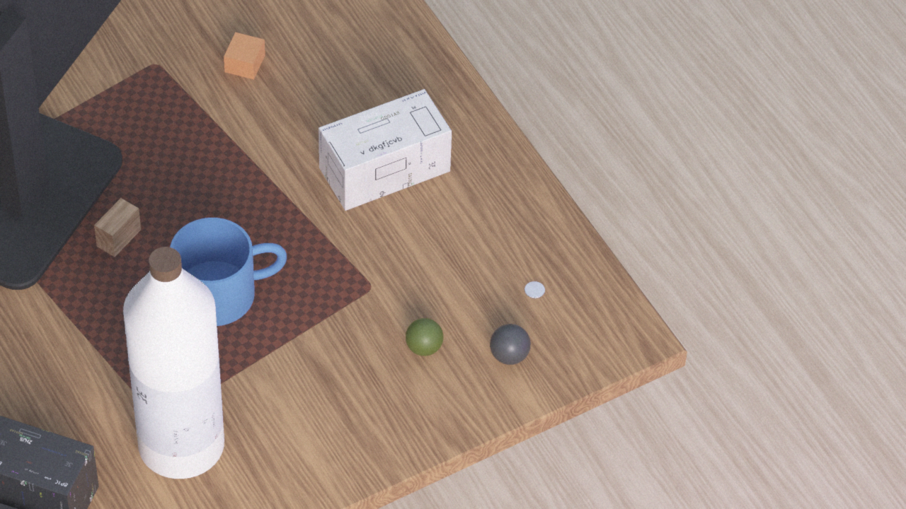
Give the 3D distance separating the block @ (244, 56) and the bottle @ (174, 369). 57 centimeters.
Tell me the distance from the camera to the block @ (244, 56). 327 centimeters.
Work out how far the bottle @ (174, 369) is from the camera's viewpoint. 280 centimeters.
Pick the farther one: pixel (424, 110) or pixel (672, 38). Pixel (672, 38).
How much is the distance from the box @ (384, 149) to the coin @ (534, 290)? 22 centimeters.
